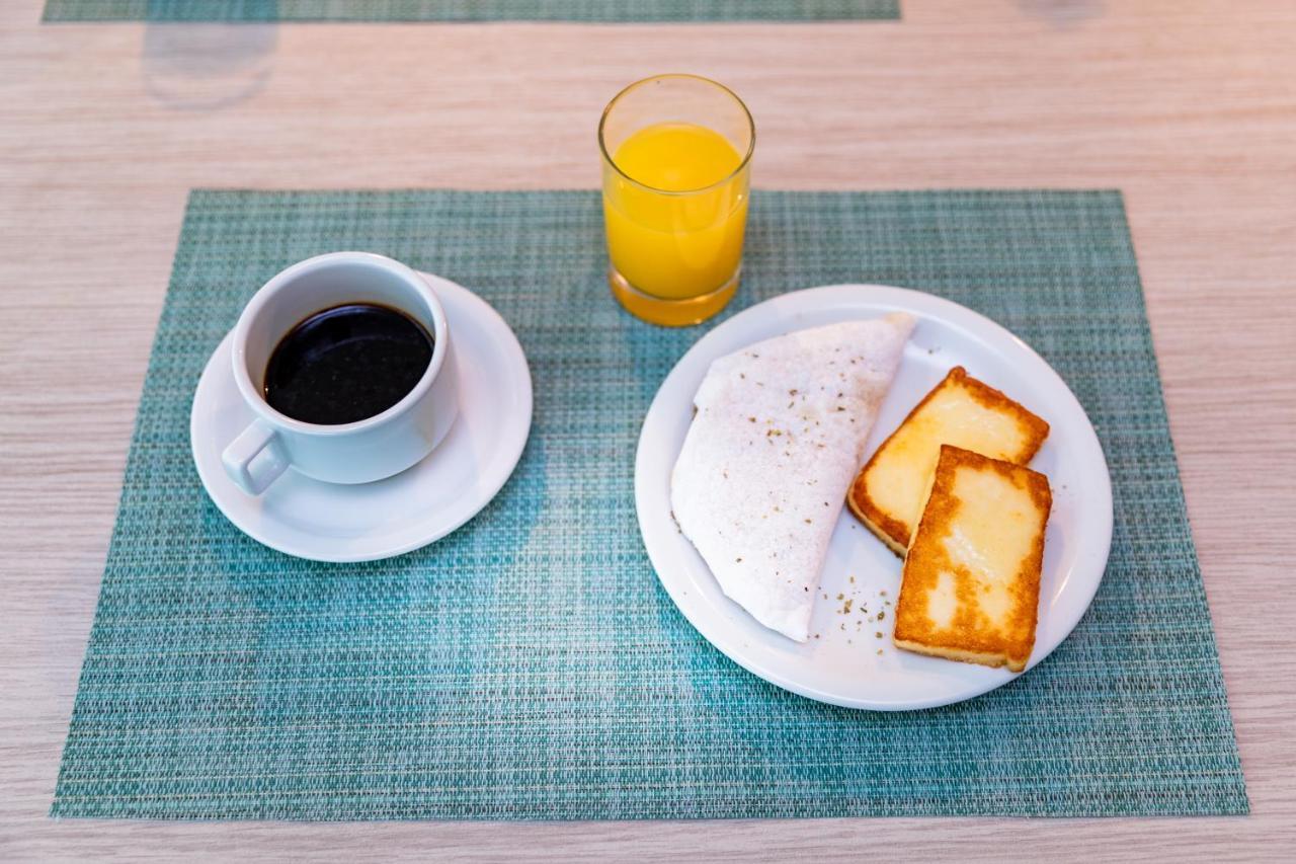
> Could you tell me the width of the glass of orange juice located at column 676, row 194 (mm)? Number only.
62
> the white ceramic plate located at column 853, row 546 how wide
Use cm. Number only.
18.8
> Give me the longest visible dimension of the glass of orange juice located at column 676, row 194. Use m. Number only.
0.107
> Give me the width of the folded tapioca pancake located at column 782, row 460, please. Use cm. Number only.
6.9
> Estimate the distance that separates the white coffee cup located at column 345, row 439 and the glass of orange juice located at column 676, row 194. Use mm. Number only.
166
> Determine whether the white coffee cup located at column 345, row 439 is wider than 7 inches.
no
